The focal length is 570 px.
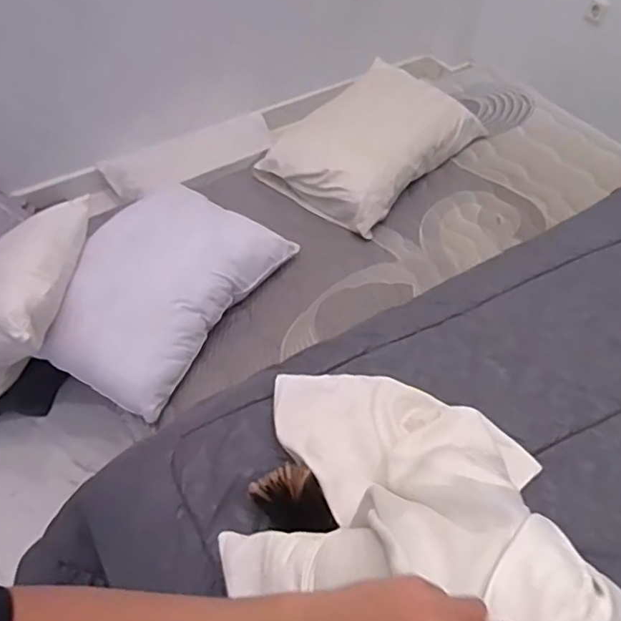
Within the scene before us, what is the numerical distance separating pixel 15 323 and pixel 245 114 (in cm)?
133.3

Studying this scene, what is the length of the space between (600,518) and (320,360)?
18.53 inches

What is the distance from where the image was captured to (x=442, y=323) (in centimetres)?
100.2

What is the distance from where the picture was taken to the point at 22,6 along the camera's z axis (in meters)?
1.489

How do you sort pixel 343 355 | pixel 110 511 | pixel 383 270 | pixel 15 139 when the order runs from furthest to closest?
1. pixel 15 139
2. pixel 383 270
3. pixel 343 355
4. pixel 110 511

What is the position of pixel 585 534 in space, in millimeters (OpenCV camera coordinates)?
(380, 309, 778)

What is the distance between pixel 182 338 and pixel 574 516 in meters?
0.853

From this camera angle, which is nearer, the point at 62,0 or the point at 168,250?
the point at 168,250

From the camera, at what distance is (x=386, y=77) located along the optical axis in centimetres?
175.1

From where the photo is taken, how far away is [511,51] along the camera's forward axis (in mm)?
2072

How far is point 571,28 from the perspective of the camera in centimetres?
193.1

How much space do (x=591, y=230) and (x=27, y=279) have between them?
1160mm

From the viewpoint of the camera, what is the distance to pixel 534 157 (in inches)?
68.10

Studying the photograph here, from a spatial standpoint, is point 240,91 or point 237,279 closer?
point 237,279

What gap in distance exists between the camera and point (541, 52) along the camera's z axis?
6.648 ft

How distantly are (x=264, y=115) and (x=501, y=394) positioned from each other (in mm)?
1596

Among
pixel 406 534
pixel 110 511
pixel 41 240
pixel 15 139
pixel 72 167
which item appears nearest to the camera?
pixel 406 534

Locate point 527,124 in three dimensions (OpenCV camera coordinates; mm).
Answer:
(689, -589, 1811)

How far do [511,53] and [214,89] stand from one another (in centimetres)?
108.1

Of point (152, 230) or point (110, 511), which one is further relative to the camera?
point (152, 230)

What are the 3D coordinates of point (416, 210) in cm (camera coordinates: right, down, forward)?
(30.2, -28.3, 162.4)

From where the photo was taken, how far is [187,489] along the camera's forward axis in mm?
817

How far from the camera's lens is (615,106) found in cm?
200.7
